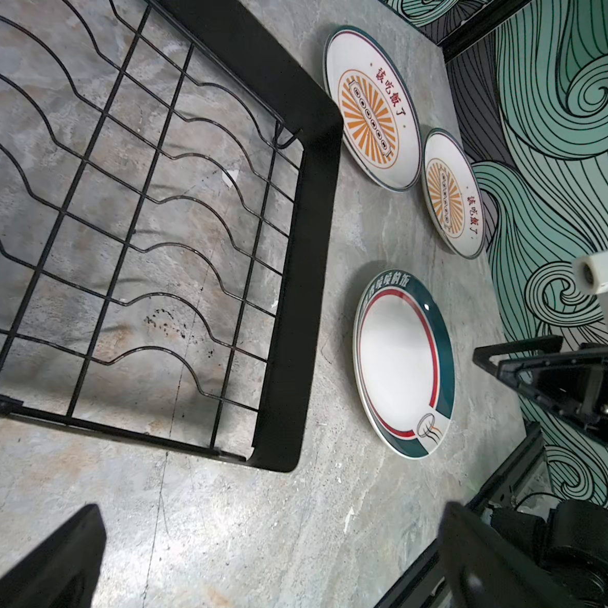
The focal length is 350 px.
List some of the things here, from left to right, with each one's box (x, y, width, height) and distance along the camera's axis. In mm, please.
white plate: [324, 26, 98, 165]; 470 mm
white plate: [353, 269, 102, 190]; 430 mm
white plate: [422, 129, 62, 130]; 580 mm

